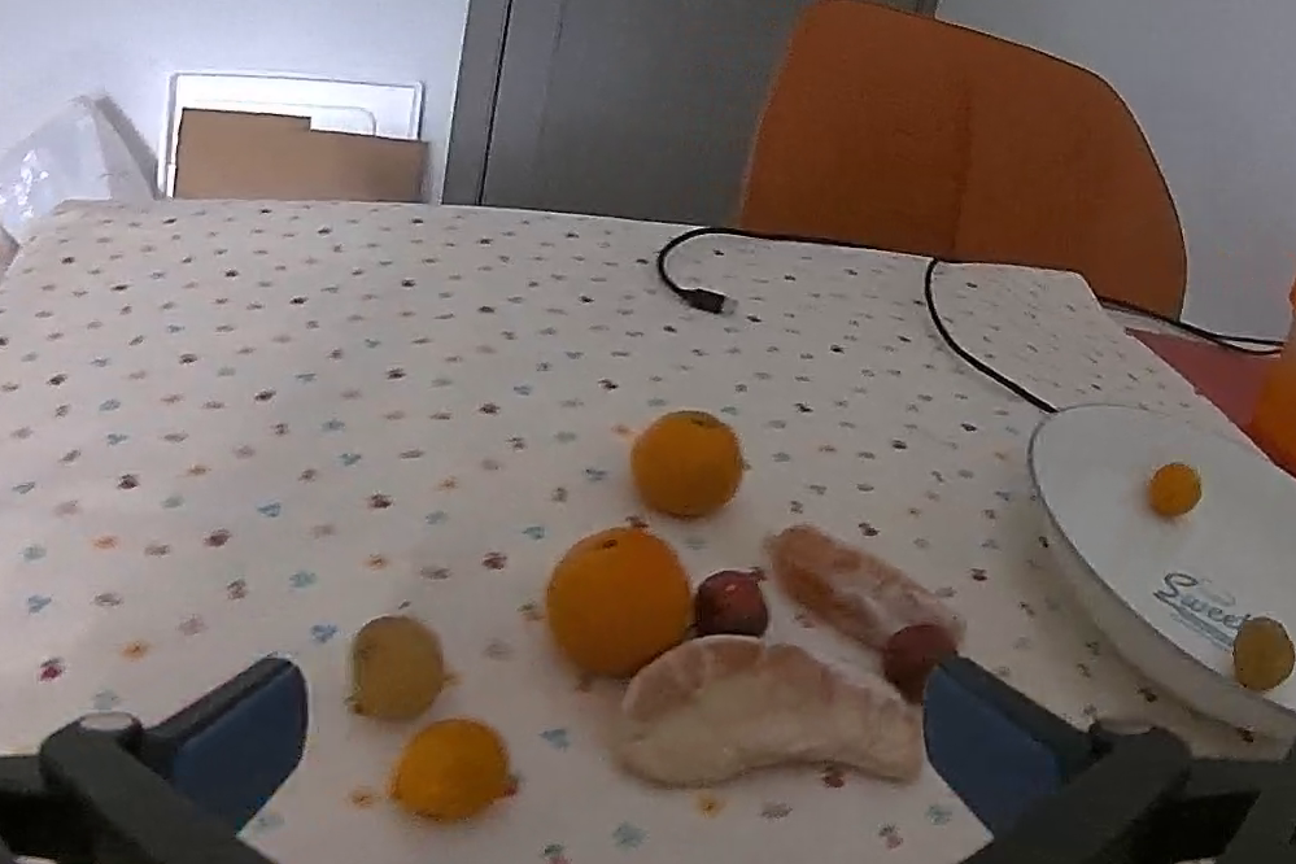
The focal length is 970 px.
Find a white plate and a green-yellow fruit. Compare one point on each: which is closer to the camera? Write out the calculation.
White plate: at (1099, 481), depth ≈ 38.5 cm
Green-yellow fruit: at (398, 666), depth ≈ 23.7 cm
Compare the depths: 23.7 < 38.5
Closer to the camera: green-yellow fruit
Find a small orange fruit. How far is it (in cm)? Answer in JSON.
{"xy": [450, 769], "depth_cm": 21.6}
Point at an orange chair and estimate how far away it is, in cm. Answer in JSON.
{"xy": [969, 157], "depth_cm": 84.0}
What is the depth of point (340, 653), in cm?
26.0
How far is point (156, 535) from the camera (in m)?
0.282
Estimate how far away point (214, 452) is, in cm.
32.4
